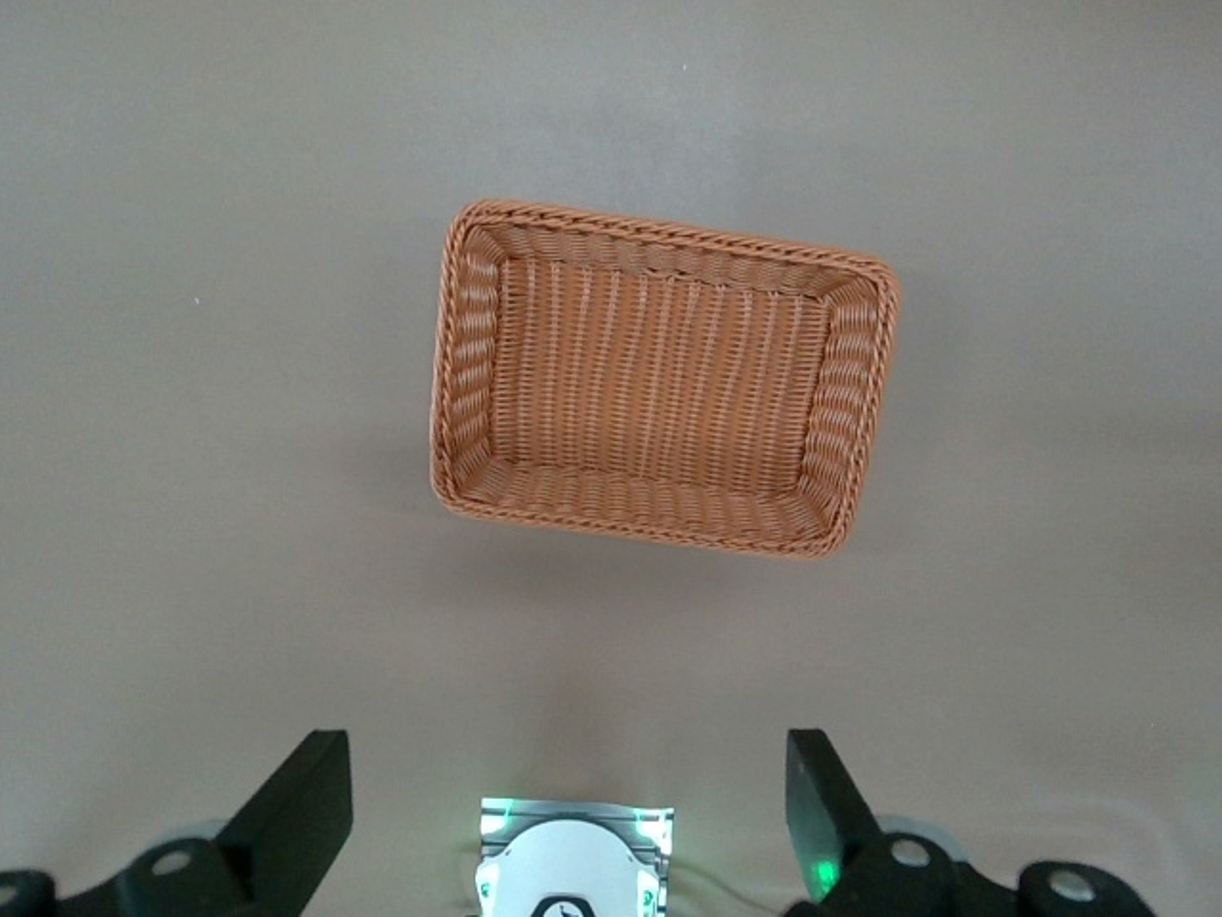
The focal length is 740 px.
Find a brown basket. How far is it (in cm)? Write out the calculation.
Pixel: (655, 381)
Endpoints: (438, 351), (877, 411)
Apparent size = sqrt((877 - 438)^2 + (411 - 351)^2) = 443 px
True size ≈ 33.8 cm
Depth = focal length * true size / apparent size = 740 * 33.8 / 443 = 56.5 cm
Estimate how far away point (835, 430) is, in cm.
60.4
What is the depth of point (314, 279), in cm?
60.1
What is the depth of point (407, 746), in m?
0.716
